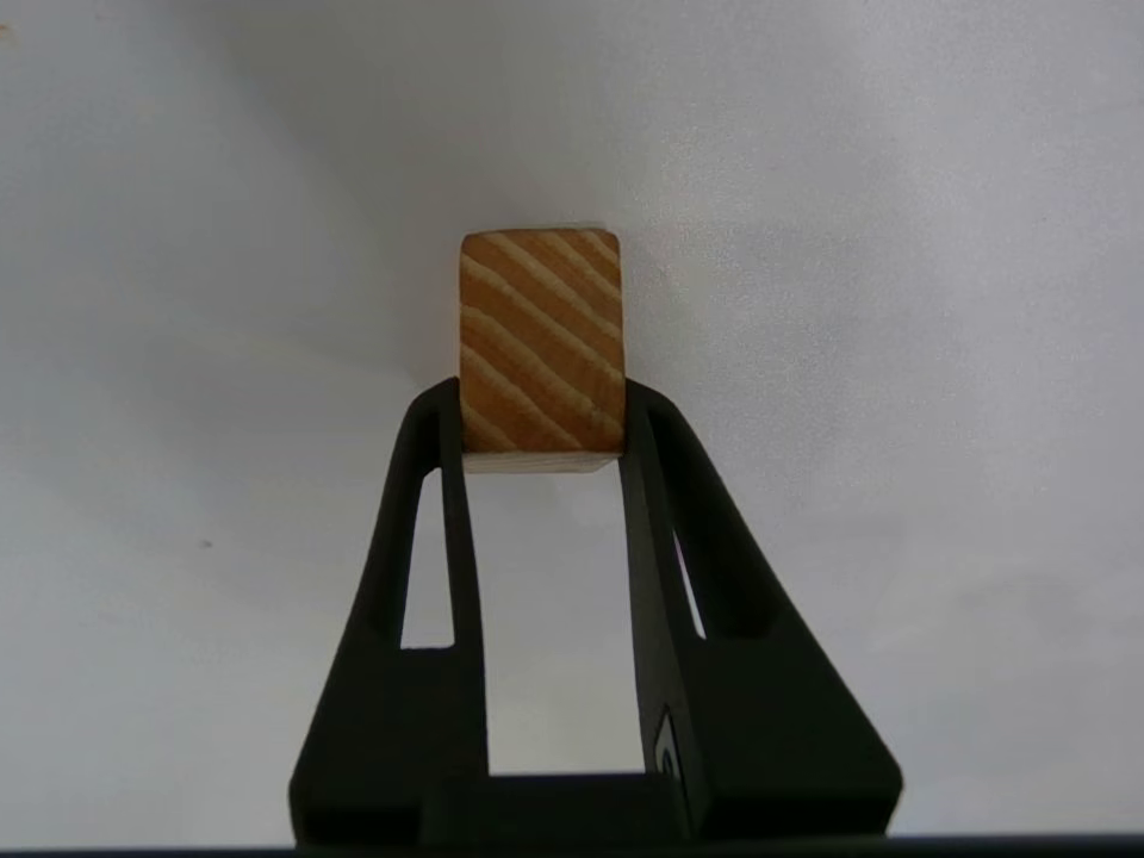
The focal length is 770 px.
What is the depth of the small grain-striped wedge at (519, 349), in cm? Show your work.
Physical span ~ 2.3 cm
Edge pixels: (459, 350), (623, 349)
Span in pixels = sqrt((623 - 459)**2 + (350 - 349)**2) = 164 px
Distance from the camera = focal length * physical span / span in pixels = 770 * 2.3 / 164 = 10.8 cm
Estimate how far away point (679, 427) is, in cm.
11.2
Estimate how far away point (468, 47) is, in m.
0.103
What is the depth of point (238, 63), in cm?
10.1
